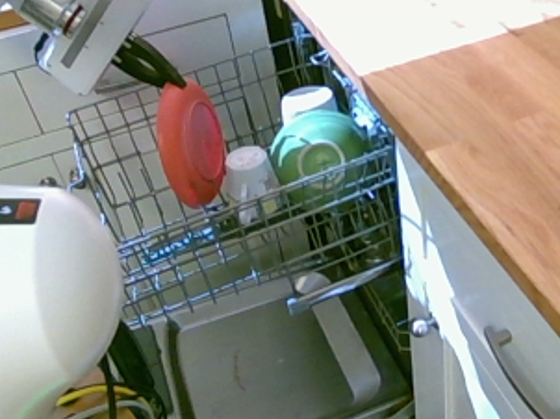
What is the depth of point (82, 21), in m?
0.97
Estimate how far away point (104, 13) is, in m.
0.96
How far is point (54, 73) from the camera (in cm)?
101.1
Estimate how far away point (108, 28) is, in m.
0.97
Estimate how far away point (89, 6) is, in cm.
95.5
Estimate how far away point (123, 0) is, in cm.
94.7
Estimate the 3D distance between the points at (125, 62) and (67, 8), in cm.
10.1
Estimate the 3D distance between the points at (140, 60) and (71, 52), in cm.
9.5
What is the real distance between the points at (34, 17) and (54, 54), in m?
0.07
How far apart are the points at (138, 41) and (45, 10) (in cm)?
12.2
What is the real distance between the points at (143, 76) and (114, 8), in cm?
10.4
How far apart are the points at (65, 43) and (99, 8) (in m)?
0.08
